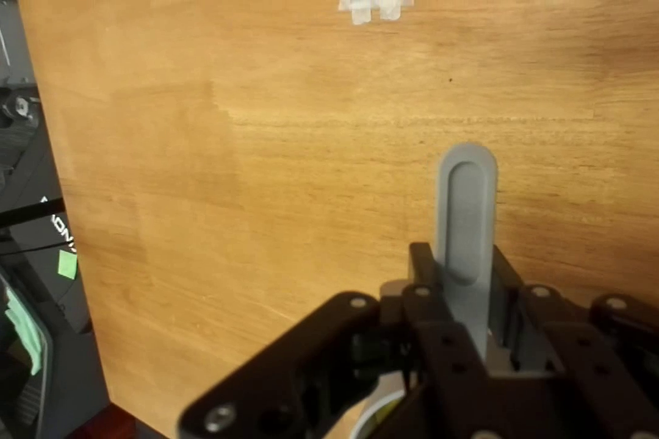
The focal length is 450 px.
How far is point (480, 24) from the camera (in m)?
0.220
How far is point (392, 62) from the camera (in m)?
0.251
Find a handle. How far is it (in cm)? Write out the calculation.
Position in the image: (467, 219)
Opposite edges: (435, 250), (493, 252)
Span in the image = √((493 - 435)² + (252 - 250)²) = 58 px
Actual span ≈ 1.9 cm
Depth = focal length · actual span / span in the image = 450 · 1.9 / 58 = 14.7 cm
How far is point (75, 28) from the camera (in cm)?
40.9
